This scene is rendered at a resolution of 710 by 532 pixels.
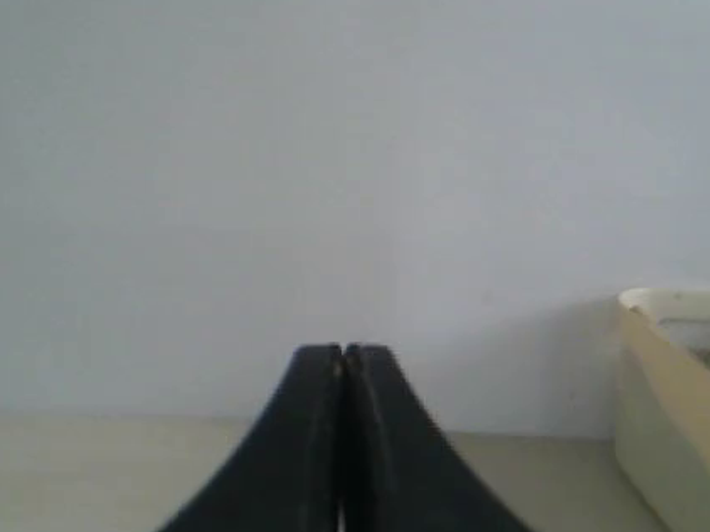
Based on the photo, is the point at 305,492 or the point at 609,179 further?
the point at 609,179

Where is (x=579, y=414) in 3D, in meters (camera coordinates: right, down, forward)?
(0.196, 0.129, 0.748)

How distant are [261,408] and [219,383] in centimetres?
4.3

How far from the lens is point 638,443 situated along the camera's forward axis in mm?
659

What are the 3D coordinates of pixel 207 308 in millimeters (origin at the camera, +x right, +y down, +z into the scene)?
(-124, 36, 700)

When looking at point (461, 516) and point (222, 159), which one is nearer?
point (461, 516)

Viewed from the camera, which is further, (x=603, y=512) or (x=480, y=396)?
(x=480, y=396)

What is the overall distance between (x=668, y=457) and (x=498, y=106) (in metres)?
0.28

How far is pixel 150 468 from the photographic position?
2.160 feet

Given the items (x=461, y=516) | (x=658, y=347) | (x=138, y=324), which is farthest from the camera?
(x=138, y=324)

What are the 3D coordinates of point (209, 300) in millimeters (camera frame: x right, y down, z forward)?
(-122, 29, 698)

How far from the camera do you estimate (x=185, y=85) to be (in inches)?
25.13

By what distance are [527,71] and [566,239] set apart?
14.6 centimetres

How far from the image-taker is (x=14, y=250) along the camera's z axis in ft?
2.22

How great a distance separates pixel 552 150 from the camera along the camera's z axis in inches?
26.31

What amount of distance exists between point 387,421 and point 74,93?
1.987ft

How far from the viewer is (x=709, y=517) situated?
1.838ft

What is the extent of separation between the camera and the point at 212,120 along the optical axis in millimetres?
649

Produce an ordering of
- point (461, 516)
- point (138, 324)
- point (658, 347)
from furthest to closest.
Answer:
point (138, 324) > point (658, 347) > point (461, 516)

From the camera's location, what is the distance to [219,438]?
27.95 inches

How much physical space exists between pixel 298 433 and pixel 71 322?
0.65 meters

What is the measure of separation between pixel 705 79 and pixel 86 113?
491 mm

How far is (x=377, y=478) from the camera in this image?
3.31 inches
